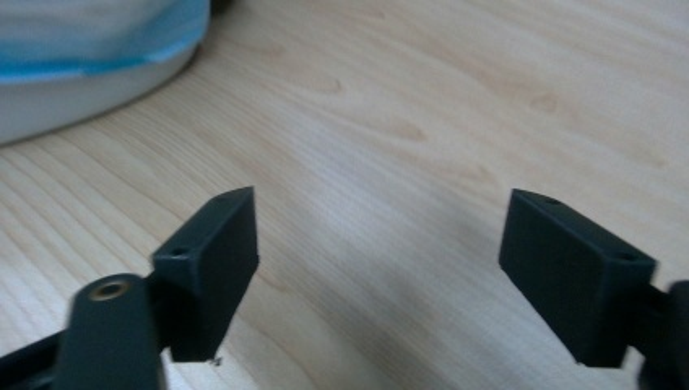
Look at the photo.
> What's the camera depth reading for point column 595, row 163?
About 6.6 inches.
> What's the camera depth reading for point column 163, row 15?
About 6.1 inches.
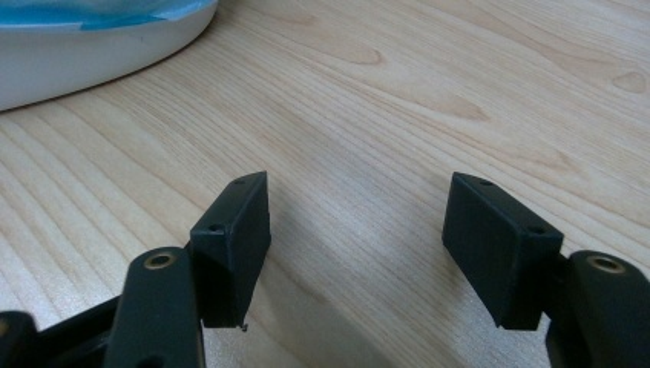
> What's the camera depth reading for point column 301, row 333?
About 3.9 inches.
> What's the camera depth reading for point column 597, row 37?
About 6.3 inches.
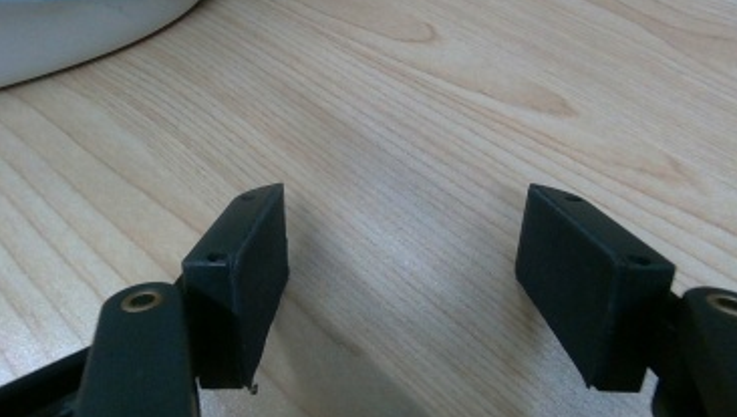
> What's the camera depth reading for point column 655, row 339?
About 2.7 inches.
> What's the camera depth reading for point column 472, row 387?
About 4.0 inches.
